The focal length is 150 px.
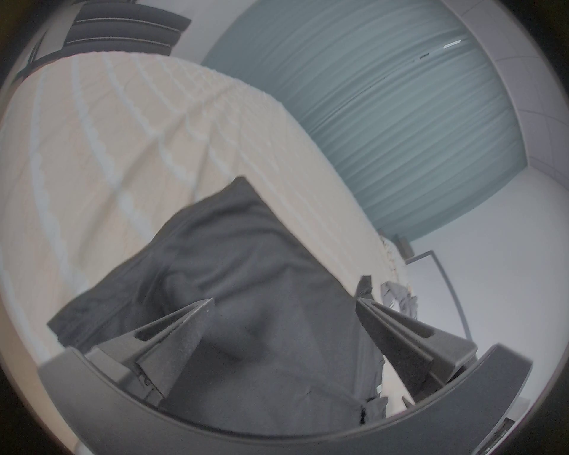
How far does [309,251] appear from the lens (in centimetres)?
28.2

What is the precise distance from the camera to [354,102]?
105.6cm

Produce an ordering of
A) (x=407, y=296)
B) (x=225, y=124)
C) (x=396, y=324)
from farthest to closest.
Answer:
1. (x=407, y=296)
2. (x=225, y=124)
3. (x=396, y=324)

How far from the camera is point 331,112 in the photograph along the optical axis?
1.175 m

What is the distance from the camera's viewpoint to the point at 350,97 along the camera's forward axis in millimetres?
1045

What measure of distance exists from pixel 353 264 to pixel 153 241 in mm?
494

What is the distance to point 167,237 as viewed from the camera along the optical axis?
11.9 cm

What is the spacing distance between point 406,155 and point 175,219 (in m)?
1.752

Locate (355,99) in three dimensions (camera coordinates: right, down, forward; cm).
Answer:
(63.8, -113.7, 103.9)

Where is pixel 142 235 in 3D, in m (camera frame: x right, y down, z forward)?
(-0.127, 0.007, 0.108)

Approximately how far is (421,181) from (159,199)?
6.247 ft

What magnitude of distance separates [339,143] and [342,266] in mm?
1344

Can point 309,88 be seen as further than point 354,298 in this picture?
Yes

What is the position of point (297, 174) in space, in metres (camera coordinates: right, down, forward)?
(0.042, -0.158, 0.446)

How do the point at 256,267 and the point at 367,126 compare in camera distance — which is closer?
the point at 256,267

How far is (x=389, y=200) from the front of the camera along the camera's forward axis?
56.23 inches

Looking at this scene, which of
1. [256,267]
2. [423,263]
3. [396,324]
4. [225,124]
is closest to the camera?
[396,324]

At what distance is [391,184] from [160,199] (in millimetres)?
1766

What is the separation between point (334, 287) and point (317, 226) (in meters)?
0.155

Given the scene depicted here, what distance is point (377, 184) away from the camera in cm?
138.8

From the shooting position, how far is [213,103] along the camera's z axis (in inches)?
11.44

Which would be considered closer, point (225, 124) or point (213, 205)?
point (213, 205)

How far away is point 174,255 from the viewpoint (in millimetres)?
114
